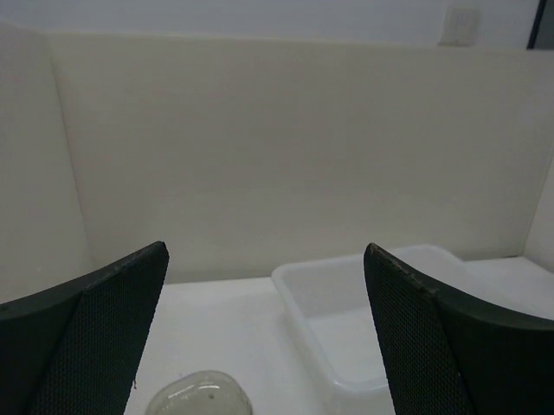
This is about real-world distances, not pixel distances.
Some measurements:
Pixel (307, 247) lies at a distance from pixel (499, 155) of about 55.5 centimeters.
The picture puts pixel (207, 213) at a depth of 79.7 centimeters.
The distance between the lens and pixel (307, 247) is 87.7 centimeters.
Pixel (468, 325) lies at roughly 6.7 centimeters from the camera.
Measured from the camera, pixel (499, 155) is 87.6 centimeters away.
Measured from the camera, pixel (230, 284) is 80.6 centimeters away.
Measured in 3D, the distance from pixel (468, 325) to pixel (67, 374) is 9.0 centimeters.
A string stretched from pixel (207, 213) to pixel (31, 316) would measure 73.6 centimeters.
